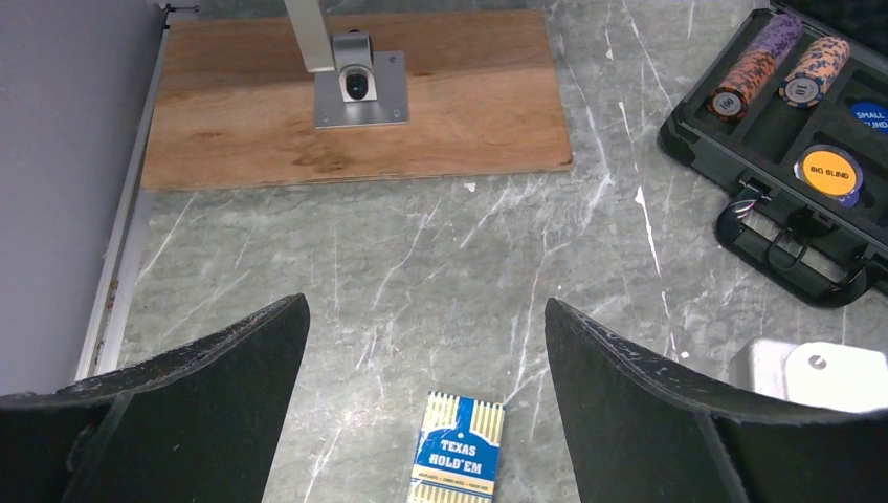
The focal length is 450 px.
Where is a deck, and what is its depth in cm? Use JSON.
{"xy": [458, 445], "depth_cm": 36.1}
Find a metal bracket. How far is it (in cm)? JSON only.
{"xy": [356, 84], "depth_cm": 44.5}
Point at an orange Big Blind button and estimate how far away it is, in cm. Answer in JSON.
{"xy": [830, 171], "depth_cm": 42.6}
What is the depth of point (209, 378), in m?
0.088
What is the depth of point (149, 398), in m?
0.070
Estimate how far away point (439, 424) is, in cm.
36.6
